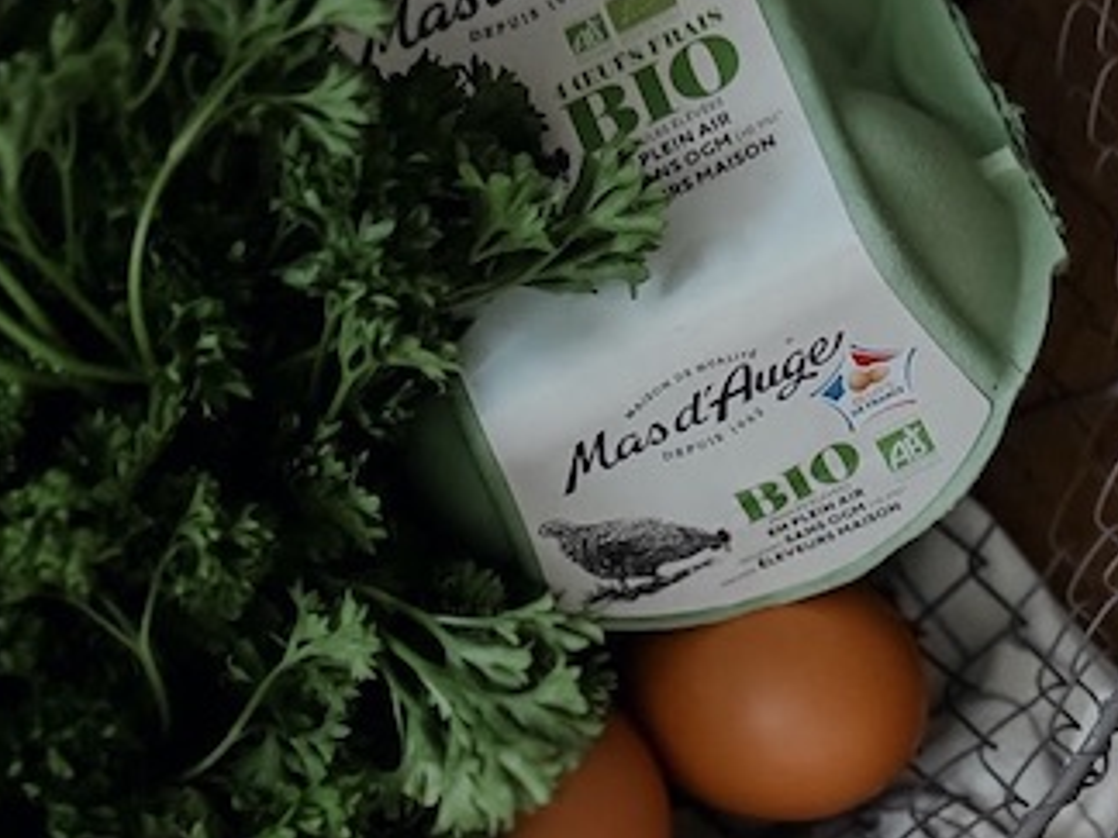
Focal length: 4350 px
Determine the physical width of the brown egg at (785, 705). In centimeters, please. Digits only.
4.0
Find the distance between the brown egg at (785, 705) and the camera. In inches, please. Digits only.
32.4
